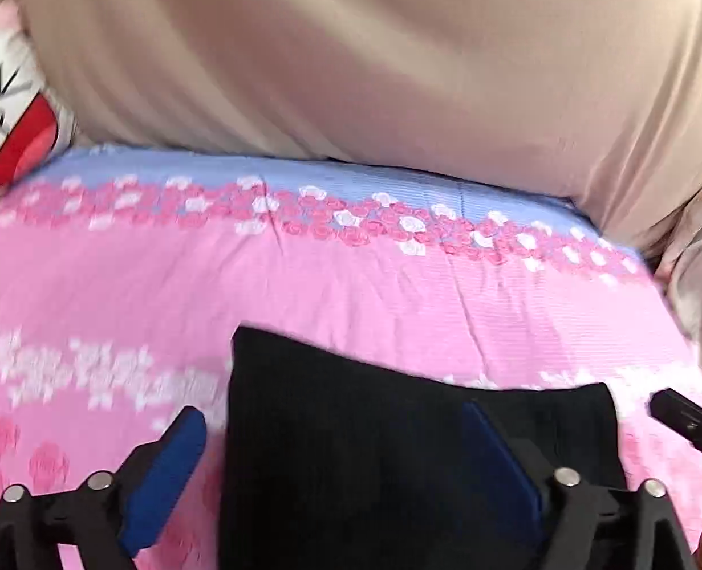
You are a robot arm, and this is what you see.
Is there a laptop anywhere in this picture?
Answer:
No, there is no laptop in view.
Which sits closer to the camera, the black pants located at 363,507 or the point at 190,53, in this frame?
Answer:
The black pants located at 363,507 is closer to the camera.
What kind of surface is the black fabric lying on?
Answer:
It is lying on a pink sheet with a floral pattern, which looks like bedding.
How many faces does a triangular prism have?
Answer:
A triangular prism has five faces.
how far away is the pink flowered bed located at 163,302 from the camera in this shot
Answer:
Depth: 11.1 inches.
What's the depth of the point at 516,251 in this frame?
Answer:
It's roughly 18.5 inches from the lens.
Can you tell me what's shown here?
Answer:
A piece of black fabric lies on a pink floral sheet between gripper fingers with blue pads, with a large beige cushion or pillow behind it.
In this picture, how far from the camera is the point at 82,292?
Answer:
Estimated at 10.4 inches.
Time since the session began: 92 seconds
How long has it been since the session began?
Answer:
92 seconds
